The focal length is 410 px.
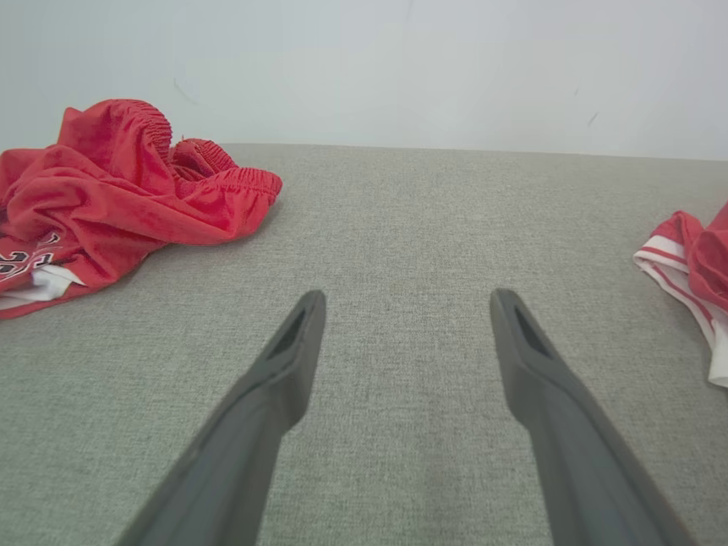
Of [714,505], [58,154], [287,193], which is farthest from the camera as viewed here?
[287,193]

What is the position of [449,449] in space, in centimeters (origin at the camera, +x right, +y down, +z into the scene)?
(3.6, 7.5, 16.8)

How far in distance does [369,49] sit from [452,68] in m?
0.12

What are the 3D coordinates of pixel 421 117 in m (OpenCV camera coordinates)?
(0.084, -0.225, 0.593)

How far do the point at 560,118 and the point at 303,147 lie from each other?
37.7 centimetres

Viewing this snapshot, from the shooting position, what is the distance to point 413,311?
0.23 m

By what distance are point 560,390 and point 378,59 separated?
577 mm

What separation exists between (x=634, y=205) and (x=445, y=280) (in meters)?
0.19

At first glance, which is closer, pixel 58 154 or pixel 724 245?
pixel 724 245

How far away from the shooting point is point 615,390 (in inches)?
7.10

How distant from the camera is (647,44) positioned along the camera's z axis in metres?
0.51

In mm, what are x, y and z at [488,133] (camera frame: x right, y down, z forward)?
(184, -205, 595)

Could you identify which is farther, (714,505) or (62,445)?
(62,445)

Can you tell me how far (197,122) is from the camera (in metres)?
0.63

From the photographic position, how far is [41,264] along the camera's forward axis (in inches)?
9.34

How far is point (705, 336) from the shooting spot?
0.653 ft

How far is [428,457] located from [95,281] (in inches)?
8.20

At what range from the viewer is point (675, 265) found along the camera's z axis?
0.756 ft

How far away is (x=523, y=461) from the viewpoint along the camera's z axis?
16.1 centimetres

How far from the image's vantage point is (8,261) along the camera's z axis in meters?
0.26

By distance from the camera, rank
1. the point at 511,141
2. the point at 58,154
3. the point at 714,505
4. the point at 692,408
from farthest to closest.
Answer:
the point at 511,141
the point at 58,154
the point at 692,408
the point at 714,505

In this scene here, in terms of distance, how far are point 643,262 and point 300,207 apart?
9.54 inches

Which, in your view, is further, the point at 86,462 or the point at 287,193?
the point at 287,193
